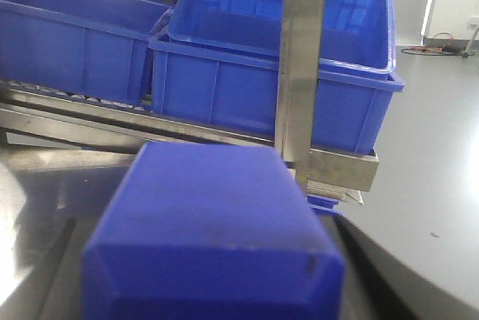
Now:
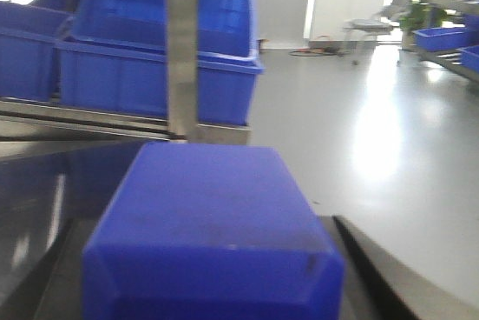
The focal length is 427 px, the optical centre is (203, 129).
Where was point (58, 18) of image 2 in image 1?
[156, 12]
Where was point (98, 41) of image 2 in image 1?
[197, 42]
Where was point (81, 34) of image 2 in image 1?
[178, 32]
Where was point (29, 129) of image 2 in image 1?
[116, 138]
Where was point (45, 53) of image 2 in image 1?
[138, 53]
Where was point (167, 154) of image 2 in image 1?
moved
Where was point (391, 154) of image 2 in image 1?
out of view
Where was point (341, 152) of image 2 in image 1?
[464, 173]
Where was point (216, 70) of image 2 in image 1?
[339, 83]
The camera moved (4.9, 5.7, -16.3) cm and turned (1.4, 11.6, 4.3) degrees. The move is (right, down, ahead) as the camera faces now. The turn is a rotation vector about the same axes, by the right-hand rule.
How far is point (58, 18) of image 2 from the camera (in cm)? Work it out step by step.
In image 1: (156, 12)
Lens distortion: small
Without the rotation = (156, 12) rotated by (-1.4, -11.6, -4.3) degrees = (57, 25)
Disparity in y = 25 − 18 = 7 px, too small to triangulate
Estimated depth ≈ 123.8 cm
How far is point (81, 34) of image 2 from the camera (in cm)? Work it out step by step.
In image 1: (178, 32)
Lens distortion: small
Without the rotation = (178, 32) rotated by (-1.4, -11.6, -4.3) degrees = (82, 45)
Disparity in y = 45 − 34 = 11 px
Pixels from centre = 45 − 129 = -84 px
Depth = (focal length × move down − pixels from centre × move ahead) ÷ disparity = (427 × 5.7 − (-84) × (-16.3)) ÷ 11 = (2433.9 − 1369.2) ÷ 11 = 1064.7 ÷ 11 = 96.8 cm
